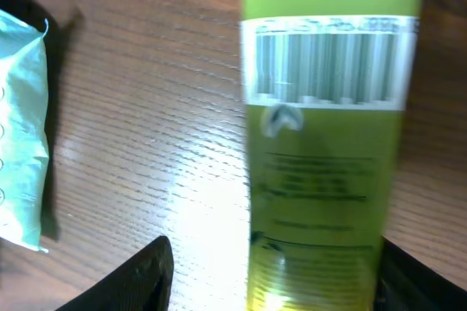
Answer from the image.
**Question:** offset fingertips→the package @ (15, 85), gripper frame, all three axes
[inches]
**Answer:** 4.1 in left, 1.9 in up and 1.9 in forward.

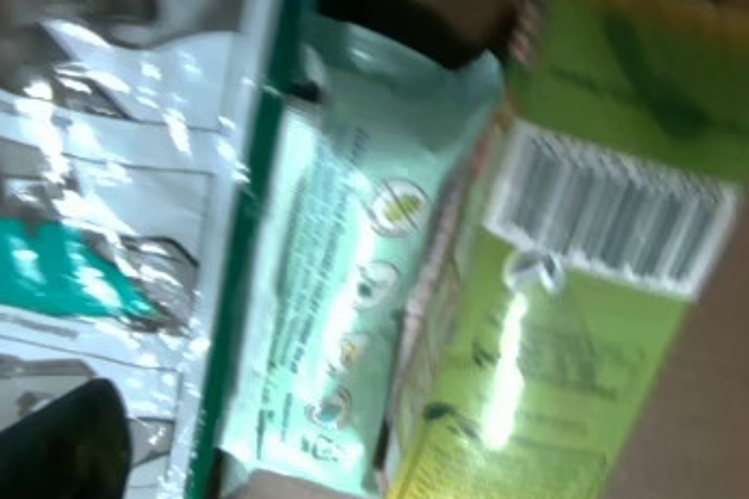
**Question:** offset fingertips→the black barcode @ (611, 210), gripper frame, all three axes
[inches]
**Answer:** 1.0 in right, 0.8 in up and 0.9 in forward.

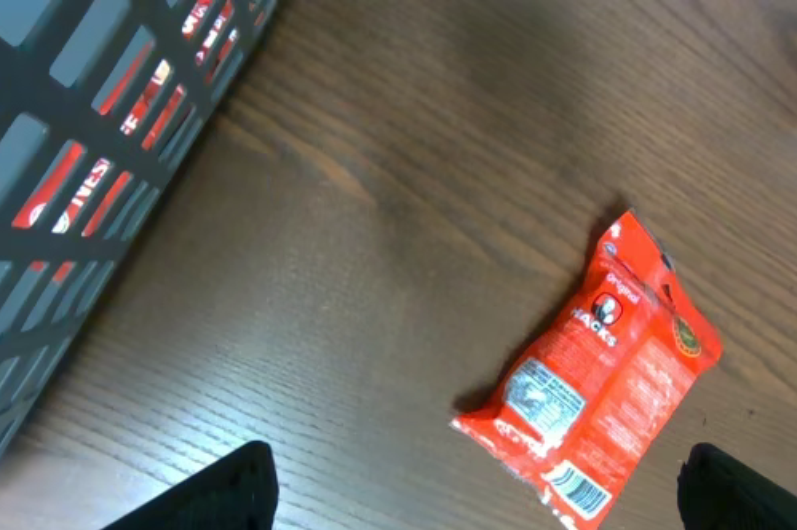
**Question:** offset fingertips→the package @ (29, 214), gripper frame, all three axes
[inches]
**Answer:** 4.6 in left, 1.2 in up and 2.4 in forward.

